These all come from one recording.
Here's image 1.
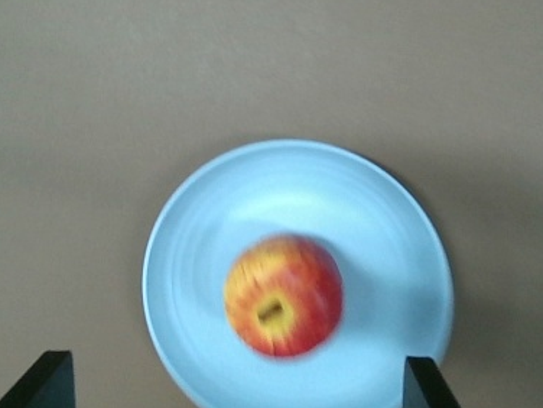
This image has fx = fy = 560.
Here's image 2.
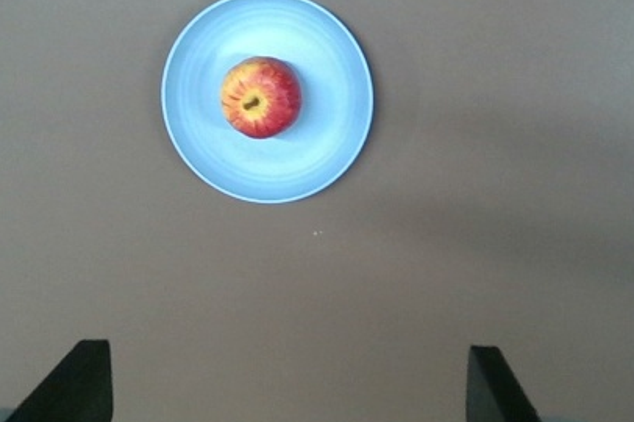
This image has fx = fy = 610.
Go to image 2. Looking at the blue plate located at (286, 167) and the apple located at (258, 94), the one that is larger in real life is the blue plate.
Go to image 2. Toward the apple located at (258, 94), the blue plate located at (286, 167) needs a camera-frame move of 2.0 centimeters to the left, 6.6 centimeters up and 6.4 centimeters back.
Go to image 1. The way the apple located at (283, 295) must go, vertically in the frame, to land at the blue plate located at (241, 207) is up.
